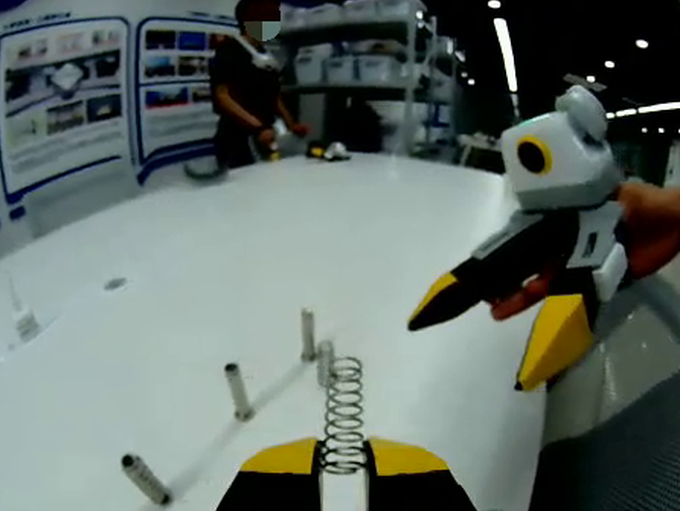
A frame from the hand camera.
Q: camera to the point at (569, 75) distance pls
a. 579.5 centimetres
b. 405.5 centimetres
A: b
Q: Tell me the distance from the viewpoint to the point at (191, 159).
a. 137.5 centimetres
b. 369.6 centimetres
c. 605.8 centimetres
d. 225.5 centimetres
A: d
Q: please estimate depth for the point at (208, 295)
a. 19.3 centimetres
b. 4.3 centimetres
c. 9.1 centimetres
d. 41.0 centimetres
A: d
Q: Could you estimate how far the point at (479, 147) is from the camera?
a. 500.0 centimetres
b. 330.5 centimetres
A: a
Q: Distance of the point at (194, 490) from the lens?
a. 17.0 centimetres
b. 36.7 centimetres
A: a
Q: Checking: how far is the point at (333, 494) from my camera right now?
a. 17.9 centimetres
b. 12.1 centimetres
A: a
